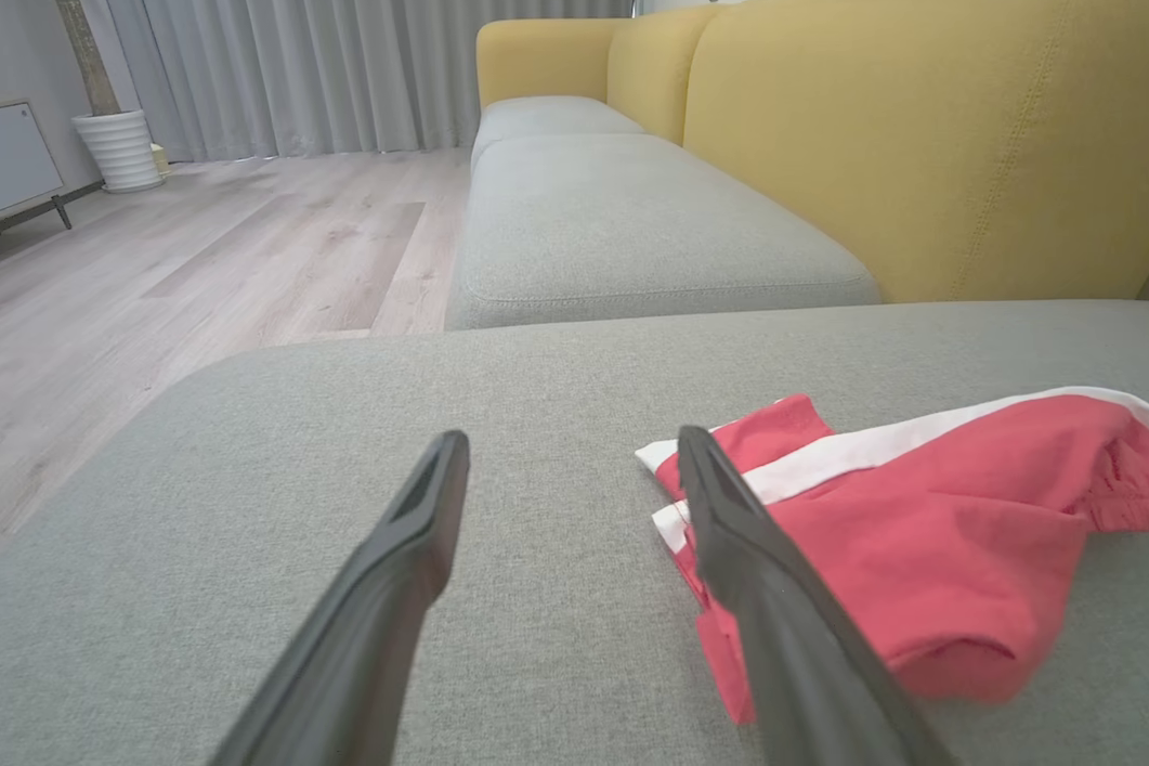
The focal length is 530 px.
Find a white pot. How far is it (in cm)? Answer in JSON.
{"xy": [120, 147], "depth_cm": 259.9}
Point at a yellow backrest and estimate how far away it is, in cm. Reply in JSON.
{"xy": [961, 138], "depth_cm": 58.7}
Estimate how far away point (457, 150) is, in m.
3.431
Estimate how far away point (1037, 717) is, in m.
0.193
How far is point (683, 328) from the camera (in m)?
0.461
